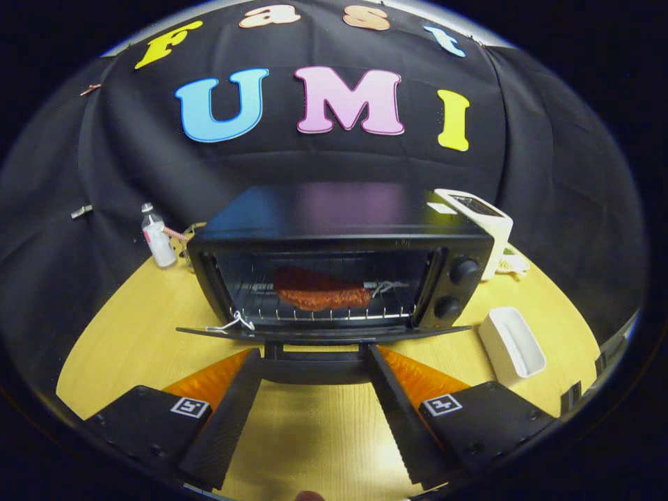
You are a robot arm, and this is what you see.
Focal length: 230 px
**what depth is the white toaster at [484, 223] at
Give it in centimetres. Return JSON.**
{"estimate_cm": 35.9}

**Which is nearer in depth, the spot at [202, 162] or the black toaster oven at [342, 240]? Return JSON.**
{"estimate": "black toaster oven at [342, 240]"}

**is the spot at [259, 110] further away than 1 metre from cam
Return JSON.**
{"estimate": false}

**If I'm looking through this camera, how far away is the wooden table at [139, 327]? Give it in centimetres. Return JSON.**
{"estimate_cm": 30.1}

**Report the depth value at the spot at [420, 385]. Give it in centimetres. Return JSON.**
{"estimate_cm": 8.8}

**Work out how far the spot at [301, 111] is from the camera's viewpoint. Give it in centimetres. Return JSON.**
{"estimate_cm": 60.4}

